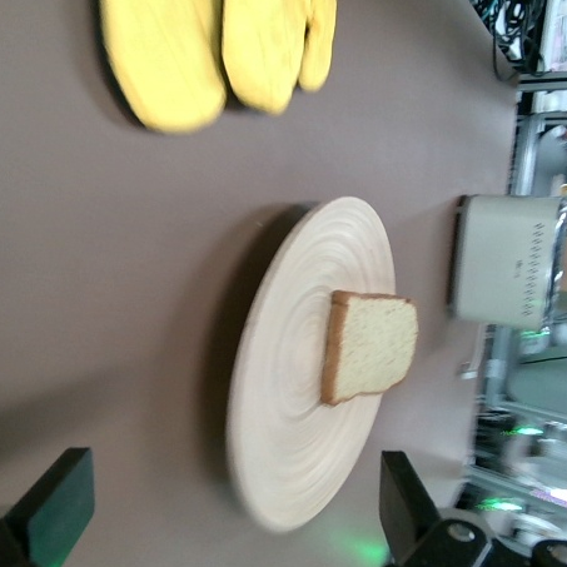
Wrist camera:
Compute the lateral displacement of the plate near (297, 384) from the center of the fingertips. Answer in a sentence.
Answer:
The side offset from the fingertips to the plate works out to 3.4 cm to the right.
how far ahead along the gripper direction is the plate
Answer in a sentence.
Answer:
Only counting the approach direction, the plate is forward of the fingertip plane by 24.2 cm.
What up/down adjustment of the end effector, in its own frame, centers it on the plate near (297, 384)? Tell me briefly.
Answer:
Move the gripper 5.0 cm down.
